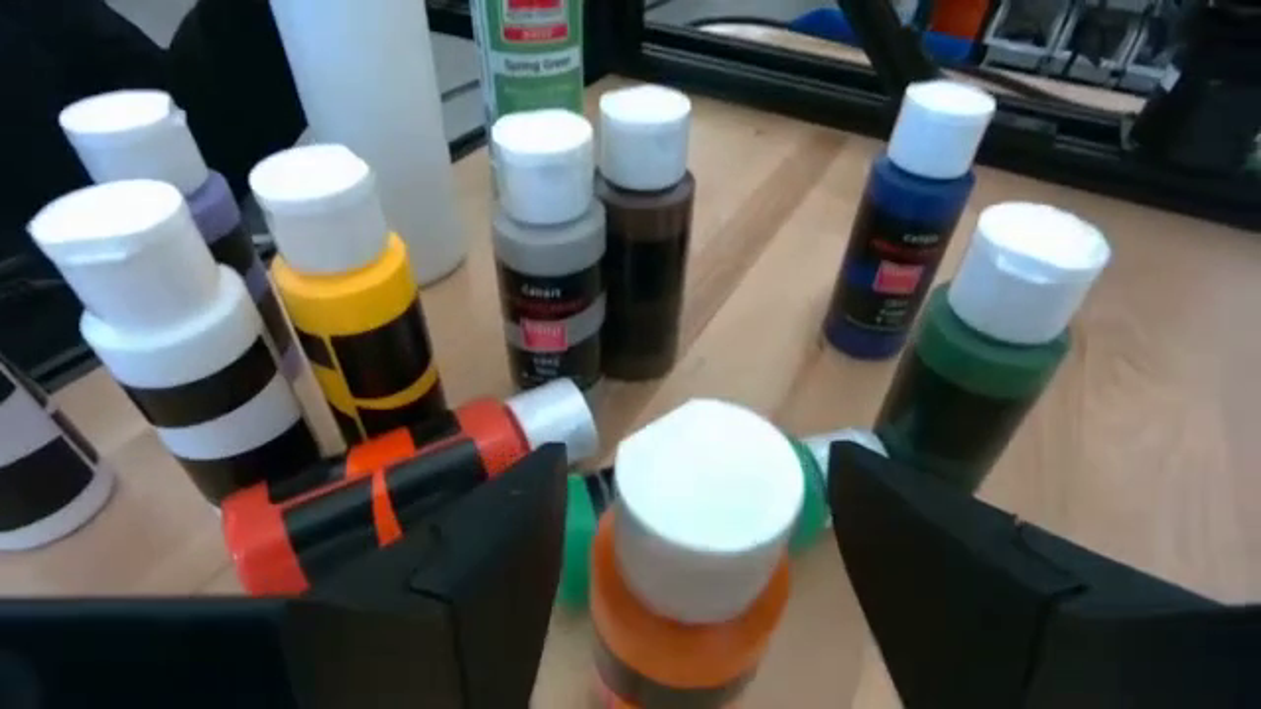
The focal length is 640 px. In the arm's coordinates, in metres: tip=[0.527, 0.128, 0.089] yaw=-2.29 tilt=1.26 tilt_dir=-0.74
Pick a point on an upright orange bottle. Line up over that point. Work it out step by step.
Upright orange bottle: pixel (696, 532)
Spot straight below the gripper: (695, 466)
Gap right in the image: about -0.004 m
Gap up in the image: about -0.025 m
Image right, in the arm's axes = (cos(yaw), sin(yaw)) = (cos(-2.29), sin(-2.29)) = (-0.659, -0.752)
Image up, in the arm's axes = (-sin(yaw), cos(yaw)) = (0.752, -0.659)
Move = gap right * image right + gap up * image up = -0.004 * (-0.659, -0.752) + (-0.025) * (0.752, -0.659) = (-0.016, 0.019) m
Target = tip + move = (0.527, 0.128) + (-0.016, 0.019) = (0.511, 0.147) m
Distance to move = sqrt((-0.016)^2 + 0.019^2) = 0.025 m
Lined up to begin with (within 0.02 m)? 0.025 >= 0.02, so no
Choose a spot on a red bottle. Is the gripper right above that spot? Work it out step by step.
Red bottle: pixel (365, 503)
Spot straight below the gripper: (695, 466)
Gap right in the image: about -0.077 m
Gap up in the image: about 0.028 m (as if seen from straight overhead; perspective puts the point's pixel below the landing spot)
Image right, in the arm's axes = (cos(yaw), sin(yaw)) = (cos(-2.29), sin(-2.29)) = (-0.659, -0.752)
Image up, in the arm's axes = (-sin(yaw), cos(yaw)) = (0.752, -0.659)
Move = gap right * image right + gap up * image up = -0.077 * (-0.659, -0.752) + 0.028 * (0.752, -0.659) = (0.072, 0.039) m
Target = tip + move = (0.527, 0.128) + (0.072, 0.039) = (0.599, 0.167) m
Distance to move = sqrt(0.072^2 + 0.039^2) = 0.082 m
Lined up (within 0.02 m)? 0.082 >= 0.02, so no
